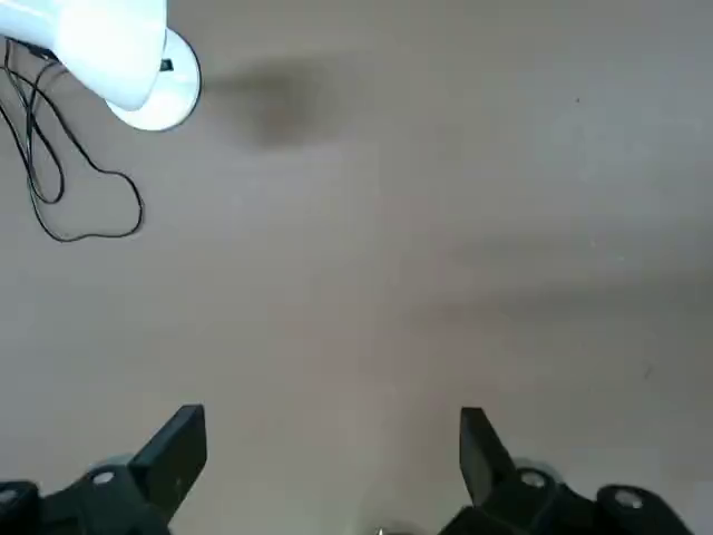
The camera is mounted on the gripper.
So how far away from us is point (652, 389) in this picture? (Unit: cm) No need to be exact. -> 62 cm.
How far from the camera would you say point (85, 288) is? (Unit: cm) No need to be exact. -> 66 cm.
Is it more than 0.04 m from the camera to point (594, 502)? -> Yes.
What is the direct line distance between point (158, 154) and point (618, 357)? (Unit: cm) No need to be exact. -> 72 cm.
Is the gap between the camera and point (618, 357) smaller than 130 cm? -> Yes.
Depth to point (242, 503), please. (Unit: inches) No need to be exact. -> 28 in.
